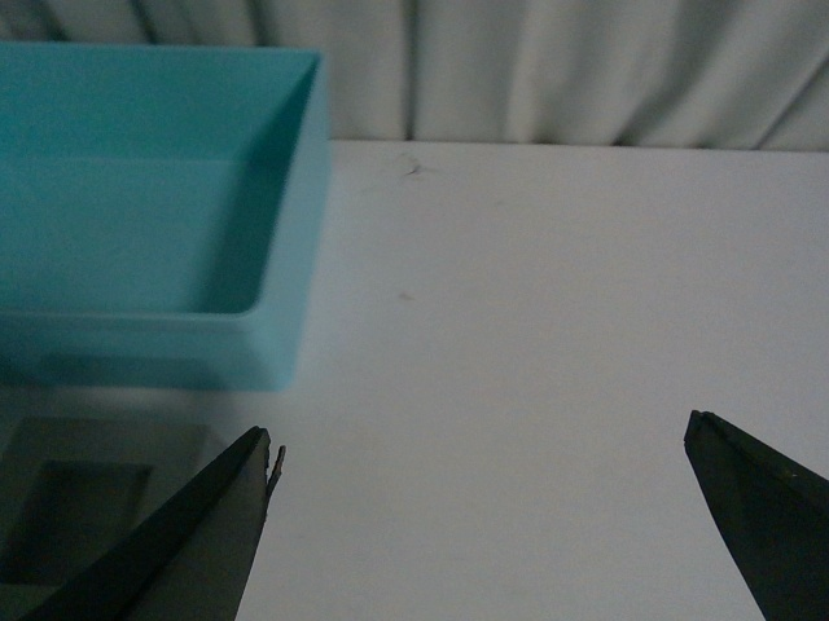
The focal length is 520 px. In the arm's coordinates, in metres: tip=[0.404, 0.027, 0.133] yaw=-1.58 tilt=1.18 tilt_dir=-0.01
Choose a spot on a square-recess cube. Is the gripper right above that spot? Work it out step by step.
Square-recess cube: at (78, 446)
Spot straight below the gripper: (427, 609)
Error right in the image ≈ -0.165 m
Error up in the image ≈ 0.052 m
Image right, in the arm's axes = (cos(yaw), sin(yaw)) = (cos(-1.58), sin(-1.58)) = (-0.009, -1.000)
Image up, in the arm's axes = (-sin(yaw), cos(yaw)) = (1.000, -0.009)
Move = error right × image right + error up × image up = -0.165 × (-0.009, -1.000) + 0.052 × (1.000, -0.009) = (0.053, 0.165) m
Target = tip + move = (0.404, 0.027) + (0.053, 0.165) = (0.457, 0.192) m
Distance to move = √(0.053² + 0.165²) = 0.173 m
Lined up (within 0.02 m)? 0.173 ≥ 0.02, so no
